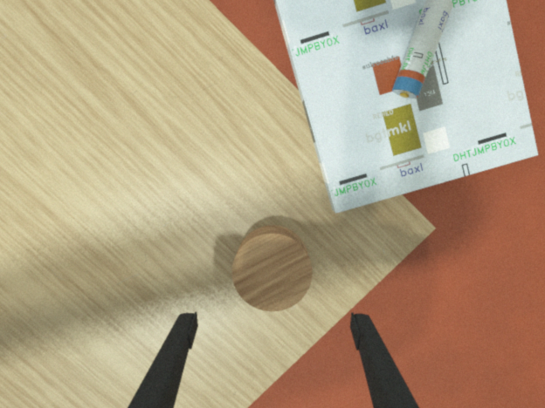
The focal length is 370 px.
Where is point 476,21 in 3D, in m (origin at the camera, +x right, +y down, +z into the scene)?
(0.113, -0.101, 0.202)

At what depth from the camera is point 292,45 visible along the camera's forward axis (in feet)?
0.671

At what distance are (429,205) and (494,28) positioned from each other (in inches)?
4.12

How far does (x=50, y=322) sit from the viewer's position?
24.2 centimetres

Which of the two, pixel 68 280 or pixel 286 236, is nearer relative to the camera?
pixel 286 236

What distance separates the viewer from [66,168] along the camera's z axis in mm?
229

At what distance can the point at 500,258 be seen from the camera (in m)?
0.233

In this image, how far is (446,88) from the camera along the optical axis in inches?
8.13

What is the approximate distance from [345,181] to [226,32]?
0.113 m

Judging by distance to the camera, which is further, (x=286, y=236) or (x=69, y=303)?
(x=69, y=303)

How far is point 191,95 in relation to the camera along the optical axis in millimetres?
223

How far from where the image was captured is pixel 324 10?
0.663ft

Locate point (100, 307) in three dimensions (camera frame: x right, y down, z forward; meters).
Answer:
(-0.113, 0.068, 0.240)

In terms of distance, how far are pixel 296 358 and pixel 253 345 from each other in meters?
0.030

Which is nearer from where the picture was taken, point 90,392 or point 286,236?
point 286,236

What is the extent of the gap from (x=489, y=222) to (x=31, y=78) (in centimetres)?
29.7

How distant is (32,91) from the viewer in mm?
223
